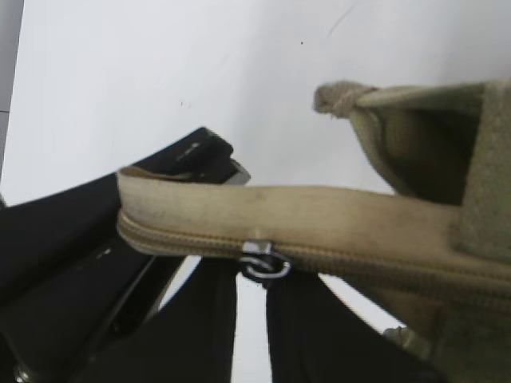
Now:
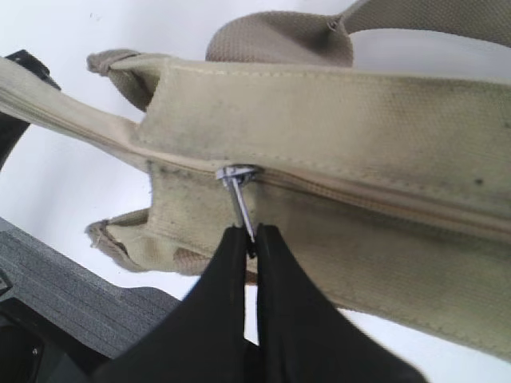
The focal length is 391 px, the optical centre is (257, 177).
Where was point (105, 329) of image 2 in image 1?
out of view
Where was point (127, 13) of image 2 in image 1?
[230, 82]
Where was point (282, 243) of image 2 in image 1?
on the gripper
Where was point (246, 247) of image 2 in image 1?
on the gripper
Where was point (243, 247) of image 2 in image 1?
on the gripper
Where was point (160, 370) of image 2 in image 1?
on the gripper
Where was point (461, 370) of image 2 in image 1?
out of view
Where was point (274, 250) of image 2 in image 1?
on the gripper
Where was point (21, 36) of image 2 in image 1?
[116, 119]
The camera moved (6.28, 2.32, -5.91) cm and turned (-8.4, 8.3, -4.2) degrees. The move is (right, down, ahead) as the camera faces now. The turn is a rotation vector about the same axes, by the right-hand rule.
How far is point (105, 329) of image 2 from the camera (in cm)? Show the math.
In image 1: out of view, so can't triangulate
Estimated depth: about 157.4 cm
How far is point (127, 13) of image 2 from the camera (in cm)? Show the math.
In image 1: (230, 82)
Lens distortion: small
With the camera's turn undone = (230, 82) rotated by (8.4, -8.3, 4.2) degrees = (179, 12)
Parallax in x = 179 - 127 = 52 px
Pixels from centre = 179 - 257 = -78 px
Depth = (focal length * move right - pixels from centre * move ahead) / parallax = (391 * 6.28 - (-78) * (-5.91)) / 52 = (2455.48 - 460.98) / 52 = 1994.5 / 52 = 38.4 cm
